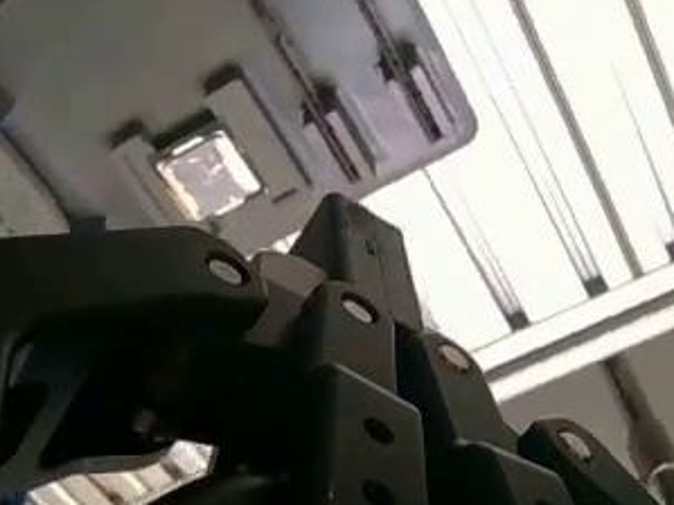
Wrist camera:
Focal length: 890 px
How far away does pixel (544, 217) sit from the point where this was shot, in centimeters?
From the viewpoint of this photo, pixel (544, 217) is 39.5 centimeters away.
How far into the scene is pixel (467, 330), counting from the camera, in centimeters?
Pixel (467, 330) lies at roughly 42.5 centimeters from the camera.
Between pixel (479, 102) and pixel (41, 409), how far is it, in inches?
Between pixel (41, 409) and pixel (479, 102), the distance is 11.8 inches.
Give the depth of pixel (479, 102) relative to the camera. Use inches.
The z-distance from the camera to pixel (479, 102) is 14.5 inches.
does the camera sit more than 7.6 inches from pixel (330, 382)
no
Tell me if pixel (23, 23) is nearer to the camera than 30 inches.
yes
